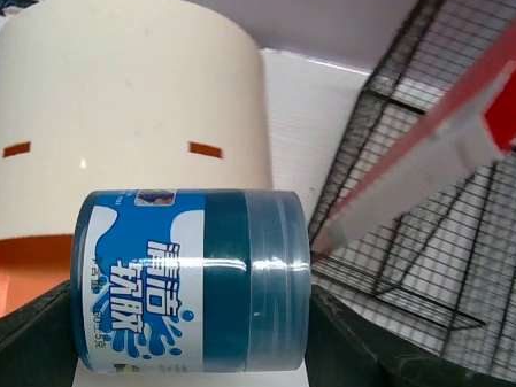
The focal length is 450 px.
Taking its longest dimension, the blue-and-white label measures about 5.4 cm.
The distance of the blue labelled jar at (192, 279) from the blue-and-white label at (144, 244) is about 1.7 cm.
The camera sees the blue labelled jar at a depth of 12.3 cm.
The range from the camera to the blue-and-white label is 12.5 cm.
